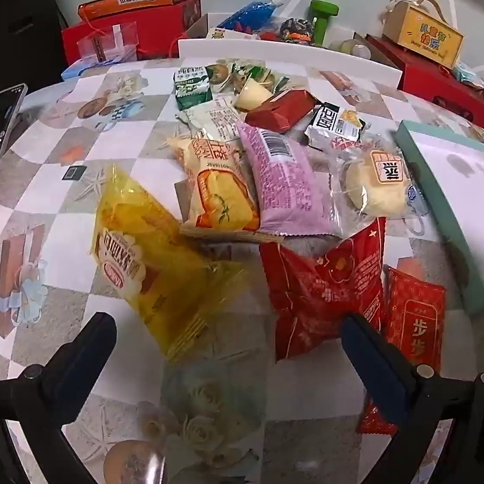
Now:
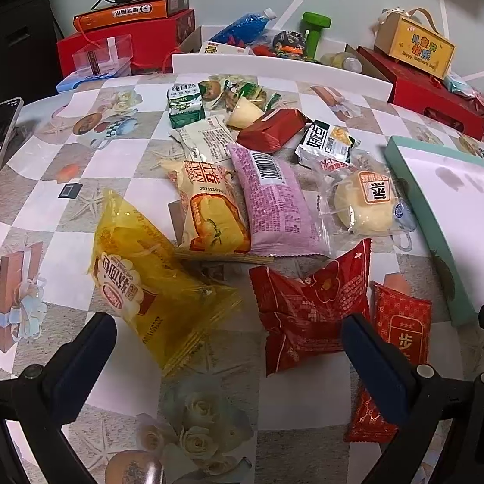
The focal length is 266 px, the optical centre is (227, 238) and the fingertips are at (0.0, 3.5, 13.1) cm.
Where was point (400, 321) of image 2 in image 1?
[414, 306]
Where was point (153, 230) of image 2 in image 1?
[158, 207]
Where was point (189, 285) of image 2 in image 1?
[194, 262]
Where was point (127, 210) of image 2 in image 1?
[131, 186]
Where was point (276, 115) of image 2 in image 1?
[285, 96]
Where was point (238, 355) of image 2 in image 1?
[246, 339]
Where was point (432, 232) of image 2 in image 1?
[445, 218]
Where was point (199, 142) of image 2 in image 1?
[206, 123]
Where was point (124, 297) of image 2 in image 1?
[126, 275]
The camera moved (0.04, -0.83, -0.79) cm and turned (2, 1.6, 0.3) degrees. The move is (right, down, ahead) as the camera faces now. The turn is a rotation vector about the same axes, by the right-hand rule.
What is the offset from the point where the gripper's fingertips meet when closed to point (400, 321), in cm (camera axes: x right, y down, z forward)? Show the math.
Match in image 1: (414, 306)
Lens distortion: too large to triangulate
Depth ≈ 15.3 cm
Right of the camera ≈ 12.3 cm
Down from the camera ≈ 5.9 cm
Offset = (right, down, depth) − fingertips = (12.3, 5.9, 15.3) − (0.0, 3.5, 13.1) = (12.3, 2.4, 2.2) cm
Is that point where the fingertips would close? no
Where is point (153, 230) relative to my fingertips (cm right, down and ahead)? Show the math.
Match in image 1: (158, 207)
Lens distortion: too large to triangulate
Depth ≈ 16.3 cm
Right of the camera ≈ -4.7 cm
Down from the camera ≈ -0.5 cm
Offset = (right, down, depth) − fingertips = (-4.7, -0.5, 16.3) − (0.0, 3.5, 13.1) = (-4.7, -4.0, 3.2) cm
Is that point where the fingertips would close? no
